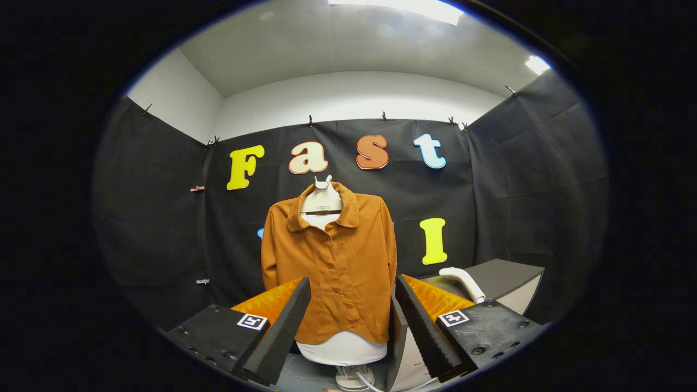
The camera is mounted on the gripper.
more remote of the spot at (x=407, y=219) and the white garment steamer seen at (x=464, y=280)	the spot at (x=407, y=219)
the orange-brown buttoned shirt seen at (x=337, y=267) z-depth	19.8 in
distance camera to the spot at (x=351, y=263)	20.0 in
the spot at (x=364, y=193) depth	39.4 in
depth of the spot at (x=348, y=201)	21.5 in
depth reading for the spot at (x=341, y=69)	55.0 in
